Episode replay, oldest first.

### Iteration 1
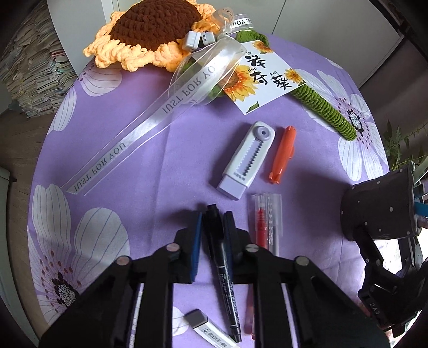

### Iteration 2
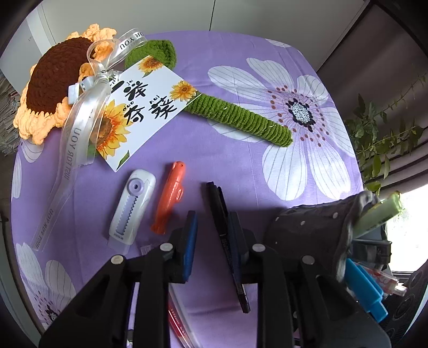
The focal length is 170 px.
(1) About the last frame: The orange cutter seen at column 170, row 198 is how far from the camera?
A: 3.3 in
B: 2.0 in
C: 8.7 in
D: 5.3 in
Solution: D
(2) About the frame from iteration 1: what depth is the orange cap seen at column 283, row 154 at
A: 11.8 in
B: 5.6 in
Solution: B
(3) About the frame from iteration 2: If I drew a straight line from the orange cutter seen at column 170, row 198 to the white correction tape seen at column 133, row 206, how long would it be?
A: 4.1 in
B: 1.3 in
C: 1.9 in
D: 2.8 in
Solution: B
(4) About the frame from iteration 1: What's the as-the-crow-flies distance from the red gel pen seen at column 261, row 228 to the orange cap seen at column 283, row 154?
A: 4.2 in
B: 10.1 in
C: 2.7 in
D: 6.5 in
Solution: C
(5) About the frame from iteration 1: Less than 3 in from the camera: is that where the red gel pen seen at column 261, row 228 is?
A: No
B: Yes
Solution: A
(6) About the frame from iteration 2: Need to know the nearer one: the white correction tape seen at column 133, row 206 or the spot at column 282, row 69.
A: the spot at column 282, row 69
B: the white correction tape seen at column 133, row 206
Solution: B
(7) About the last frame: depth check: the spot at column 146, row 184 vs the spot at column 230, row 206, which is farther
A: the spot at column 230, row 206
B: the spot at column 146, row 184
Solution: A
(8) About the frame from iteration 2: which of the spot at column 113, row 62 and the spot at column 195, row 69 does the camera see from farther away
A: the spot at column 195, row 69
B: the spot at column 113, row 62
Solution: A
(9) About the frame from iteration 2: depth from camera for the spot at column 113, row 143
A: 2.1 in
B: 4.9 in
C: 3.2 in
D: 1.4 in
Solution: B
